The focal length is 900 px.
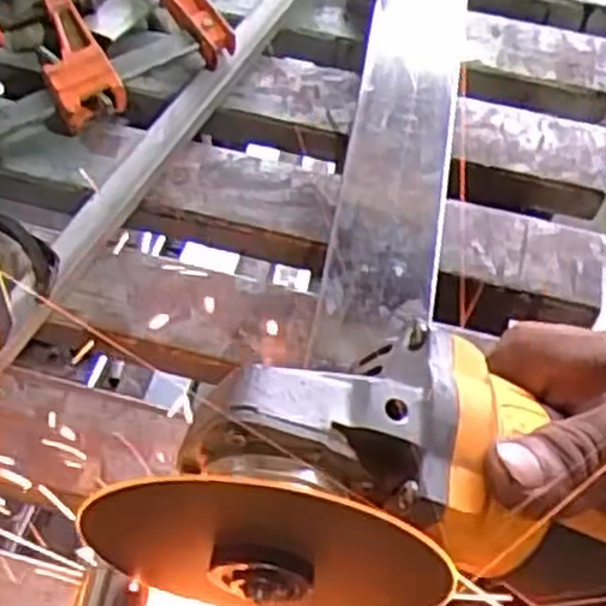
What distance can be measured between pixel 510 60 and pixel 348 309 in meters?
0.214

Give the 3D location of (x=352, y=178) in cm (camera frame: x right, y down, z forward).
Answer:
(2.4, -5.9, 43.0)

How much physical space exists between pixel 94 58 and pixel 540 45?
254mm

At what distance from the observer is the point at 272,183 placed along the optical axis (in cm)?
45.9

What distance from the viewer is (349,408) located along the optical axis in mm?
262

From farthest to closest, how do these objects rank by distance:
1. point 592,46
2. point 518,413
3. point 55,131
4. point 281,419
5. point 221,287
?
point 592,46, point 55,131, point 221,287, point 518,413, point 281,419

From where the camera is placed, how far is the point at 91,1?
494mm

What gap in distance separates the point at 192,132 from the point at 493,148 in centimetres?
15.8

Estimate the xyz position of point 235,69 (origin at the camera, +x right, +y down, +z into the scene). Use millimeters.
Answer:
(-37, -127, 487)

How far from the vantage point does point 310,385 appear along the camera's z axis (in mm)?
263

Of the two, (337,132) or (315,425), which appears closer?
(315,425)

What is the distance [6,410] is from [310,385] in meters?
0.173

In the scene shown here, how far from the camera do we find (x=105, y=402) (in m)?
0.383

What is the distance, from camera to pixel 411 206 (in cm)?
42.5

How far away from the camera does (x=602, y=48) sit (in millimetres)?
535

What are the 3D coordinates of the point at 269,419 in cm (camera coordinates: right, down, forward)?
(-0.9, 3.2, 25.3)

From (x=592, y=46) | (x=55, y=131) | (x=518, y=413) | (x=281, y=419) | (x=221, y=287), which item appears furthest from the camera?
(x=592, y=46)

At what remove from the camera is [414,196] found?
427mm

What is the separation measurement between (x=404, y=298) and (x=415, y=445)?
139mm

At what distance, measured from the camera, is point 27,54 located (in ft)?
1.614

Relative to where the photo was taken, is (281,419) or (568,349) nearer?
(281,419)

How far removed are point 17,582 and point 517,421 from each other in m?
0.195

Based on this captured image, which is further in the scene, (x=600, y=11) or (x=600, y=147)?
(x=600, y=11)
